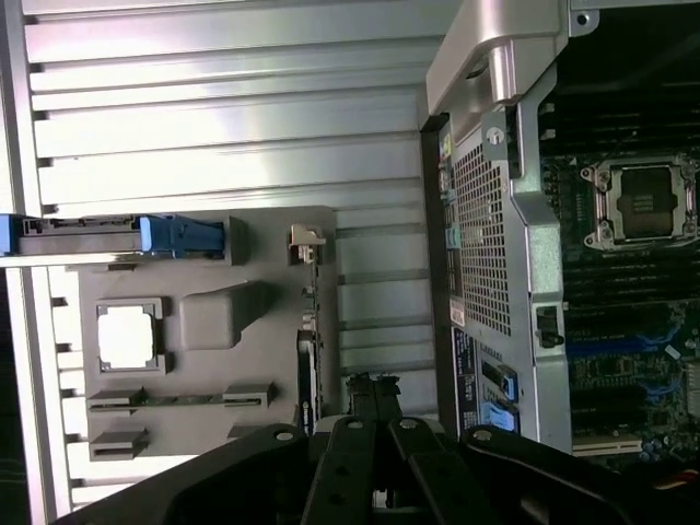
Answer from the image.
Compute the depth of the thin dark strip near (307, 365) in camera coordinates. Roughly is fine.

29 cm

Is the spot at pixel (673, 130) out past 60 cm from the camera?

no

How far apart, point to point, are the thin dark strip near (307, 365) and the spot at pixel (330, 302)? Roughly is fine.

8 cm

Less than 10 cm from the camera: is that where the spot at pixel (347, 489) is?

yes

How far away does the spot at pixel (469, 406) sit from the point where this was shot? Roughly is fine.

36 cm

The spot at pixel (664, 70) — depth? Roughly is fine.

32 cm

